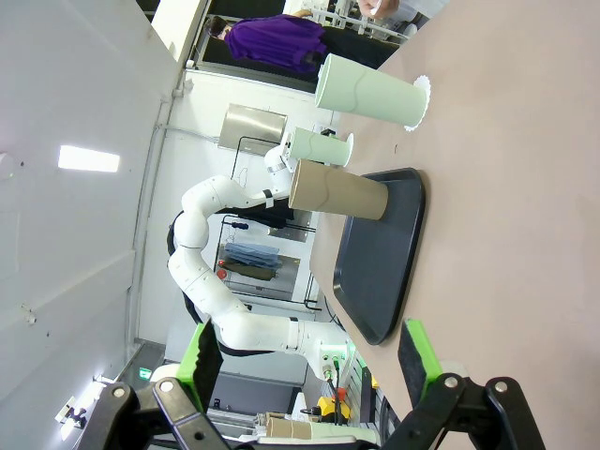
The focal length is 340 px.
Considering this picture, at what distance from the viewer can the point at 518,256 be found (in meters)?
0.243

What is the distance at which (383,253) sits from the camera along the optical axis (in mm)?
531

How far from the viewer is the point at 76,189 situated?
2.304 metres

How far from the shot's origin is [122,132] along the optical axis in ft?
9.496

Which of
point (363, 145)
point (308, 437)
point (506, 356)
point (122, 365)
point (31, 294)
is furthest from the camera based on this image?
point (122, 365)

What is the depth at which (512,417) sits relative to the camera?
7.2cm

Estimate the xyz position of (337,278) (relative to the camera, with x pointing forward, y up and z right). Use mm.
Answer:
(744, -97, 71)

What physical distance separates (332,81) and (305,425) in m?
0.682

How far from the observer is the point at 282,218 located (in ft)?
13.500

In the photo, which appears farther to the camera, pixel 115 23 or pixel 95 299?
pixel 95 299

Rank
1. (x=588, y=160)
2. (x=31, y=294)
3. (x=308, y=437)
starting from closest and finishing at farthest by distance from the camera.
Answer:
(x=588, y=160) < (x=308, y=437) < (x=31, y=294)

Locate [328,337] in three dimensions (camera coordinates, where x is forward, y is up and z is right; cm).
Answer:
(97.9, -30.4, 6.8)

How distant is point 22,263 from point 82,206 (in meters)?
0.861

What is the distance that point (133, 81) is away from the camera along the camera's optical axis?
2.785 meters

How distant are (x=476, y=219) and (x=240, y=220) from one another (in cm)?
405.5

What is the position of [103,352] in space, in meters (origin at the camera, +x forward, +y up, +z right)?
(3.250, -1.337, -2.302)

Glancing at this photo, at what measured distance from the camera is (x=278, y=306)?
14.313 ft

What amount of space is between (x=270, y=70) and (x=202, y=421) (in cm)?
472.8

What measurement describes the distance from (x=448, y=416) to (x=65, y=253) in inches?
116.91

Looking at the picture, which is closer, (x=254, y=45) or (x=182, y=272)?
(x=182, y=272)

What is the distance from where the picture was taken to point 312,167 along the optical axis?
1.750ft

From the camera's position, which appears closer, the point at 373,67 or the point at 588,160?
the point at 588,160

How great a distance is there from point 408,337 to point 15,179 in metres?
2.288
